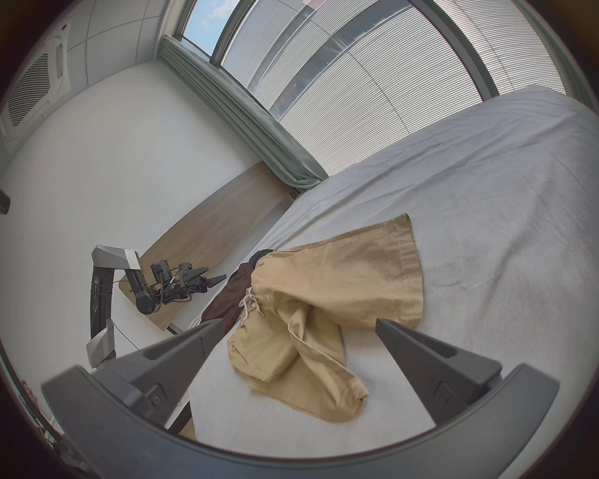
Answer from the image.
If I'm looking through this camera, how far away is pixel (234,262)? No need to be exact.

I'd say 106 centimetres.

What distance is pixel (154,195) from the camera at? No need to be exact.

It's 84 centimetres away.

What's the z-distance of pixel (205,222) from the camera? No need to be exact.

Roughly 98 centimetres from the viewpoint.

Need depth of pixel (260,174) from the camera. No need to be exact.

Roughly 130 centimetres.

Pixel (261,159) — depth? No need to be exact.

Around 129 centimetres.

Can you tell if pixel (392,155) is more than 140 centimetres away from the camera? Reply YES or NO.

NO

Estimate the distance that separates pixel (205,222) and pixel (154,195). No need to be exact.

Best guess: 43 centimetres.

